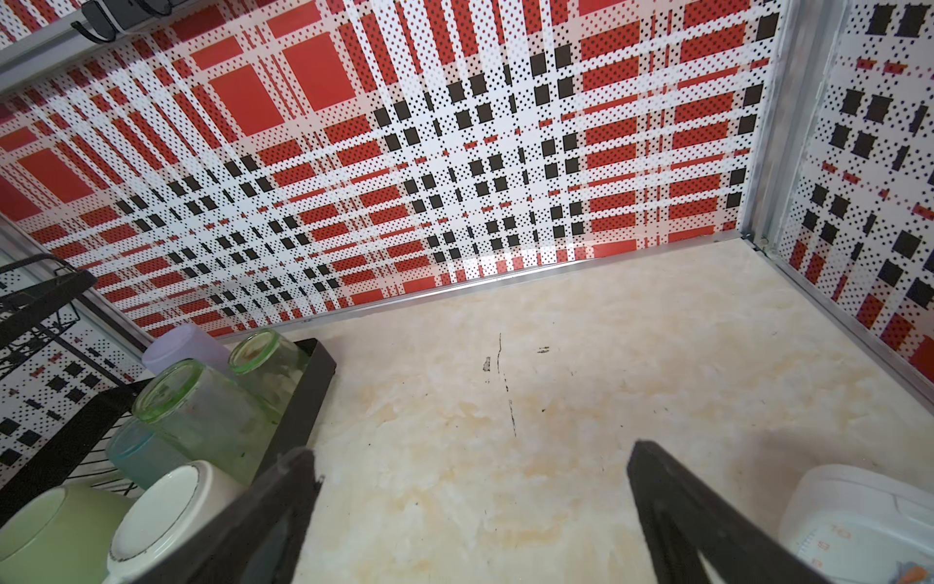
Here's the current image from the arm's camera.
Input: How far does the TCP still need to travel forward to reach the level of the pale green mug at (82, 526) (cm)? Reply in plain English.
Output: In the gripper's forward direction, the gap from the tips to the pale green mug at (82, 526) measures 10 cm.
Input: need to line up on the pale green mug at (82, 526), how much each way
(in cm) Reply in plain English.
Output: The in-plane displacement between the gripper axis and the pale green mug at (82, 526) amounts to 33 cm to the left and 20 cm down.
